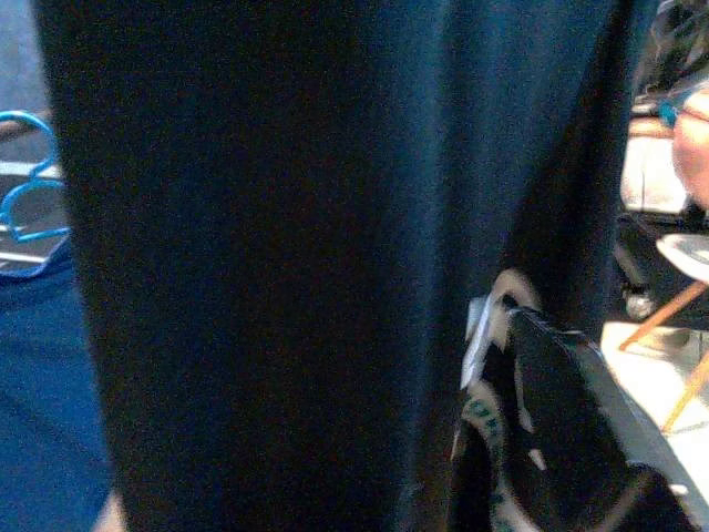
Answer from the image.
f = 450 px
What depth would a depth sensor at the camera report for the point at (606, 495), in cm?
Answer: 7
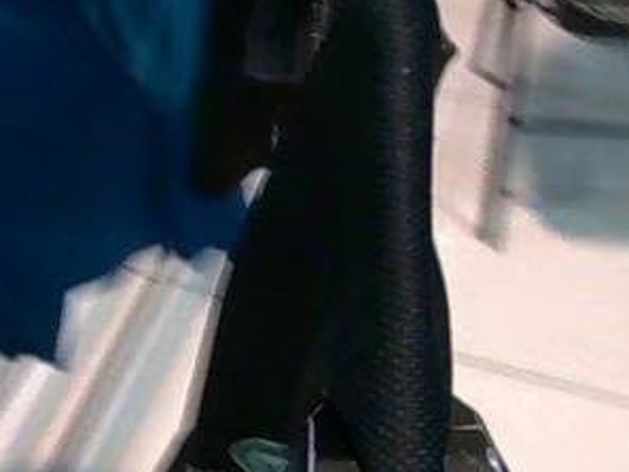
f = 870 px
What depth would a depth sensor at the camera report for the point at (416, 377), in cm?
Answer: 8
